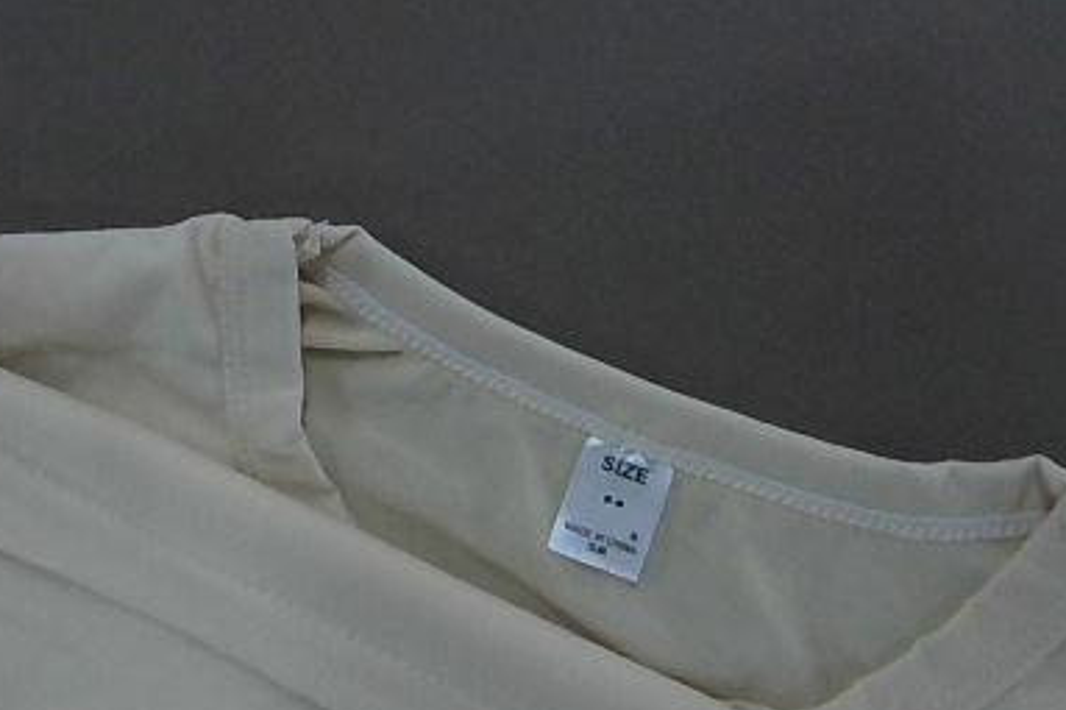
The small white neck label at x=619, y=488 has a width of 2.1 centimeters.
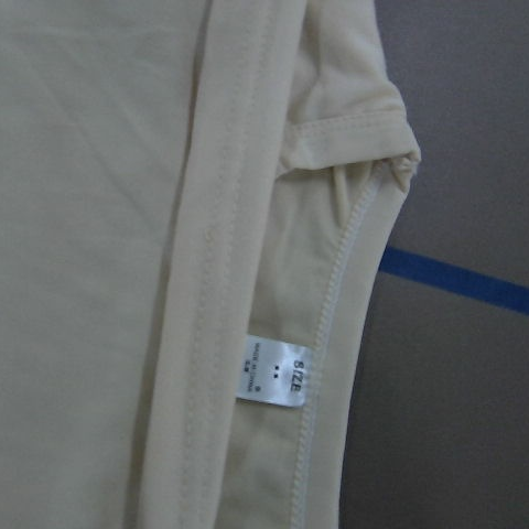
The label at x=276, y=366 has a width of 2.3 centimeters.
